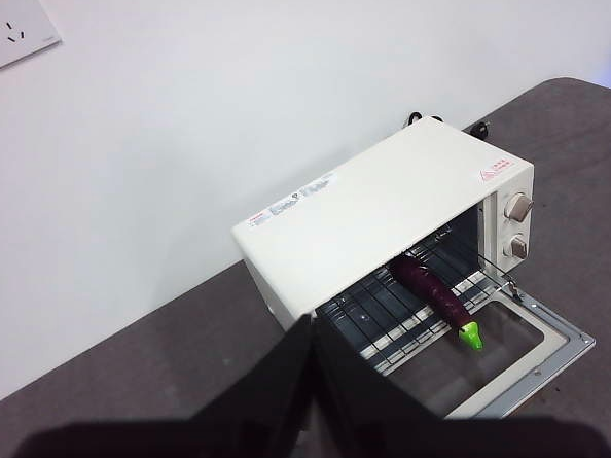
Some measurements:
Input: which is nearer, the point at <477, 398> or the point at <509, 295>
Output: It looks like the point at <477, 398> is nearer.
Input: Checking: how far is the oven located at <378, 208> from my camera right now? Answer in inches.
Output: 24.0 inches, roughly.
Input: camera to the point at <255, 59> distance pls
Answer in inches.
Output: 29.3 inches.
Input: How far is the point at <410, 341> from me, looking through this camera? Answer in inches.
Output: The camera is 25.8 inches from the point at <410, 341>.
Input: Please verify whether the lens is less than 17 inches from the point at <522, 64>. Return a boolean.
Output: false
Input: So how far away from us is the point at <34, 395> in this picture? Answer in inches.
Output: I'd estimate 32.3 inches.
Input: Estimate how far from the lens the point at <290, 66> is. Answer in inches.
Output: Approximately 30.7 inches.
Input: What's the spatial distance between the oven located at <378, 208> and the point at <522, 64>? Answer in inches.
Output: About 26.3 inches, straight-line.
